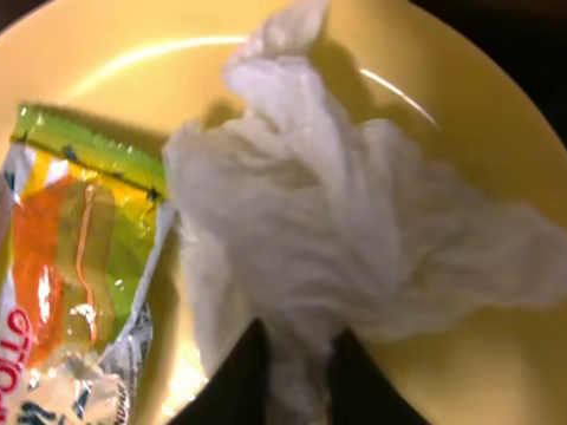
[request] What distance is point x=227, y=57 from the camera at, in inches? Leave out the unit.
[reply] 3.9
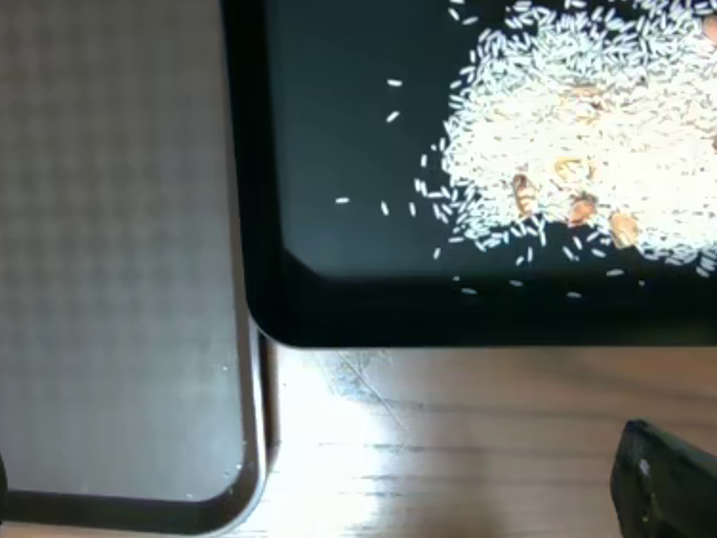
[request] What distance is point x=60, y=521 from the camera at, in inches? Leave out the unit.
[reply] 13.5
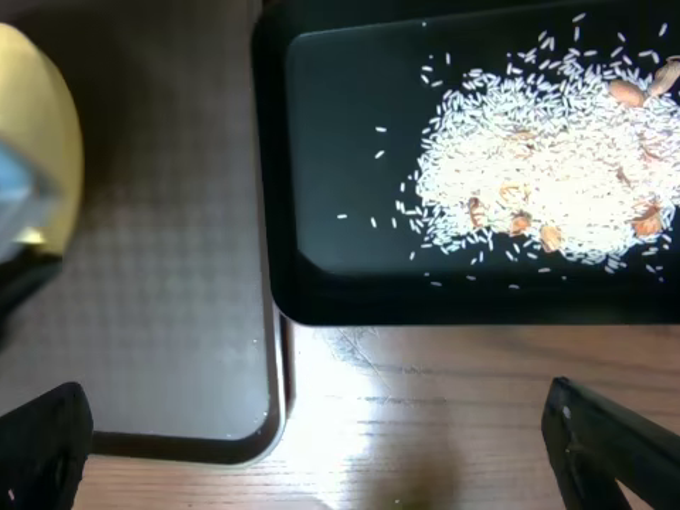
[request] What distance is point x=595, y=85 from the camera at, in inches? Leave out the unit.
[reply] 10.6
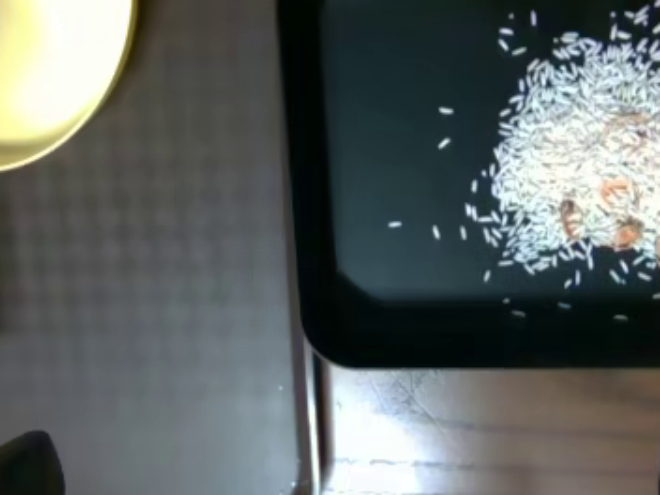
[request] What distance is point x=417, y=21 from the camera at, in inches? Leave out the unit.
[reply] 11.2
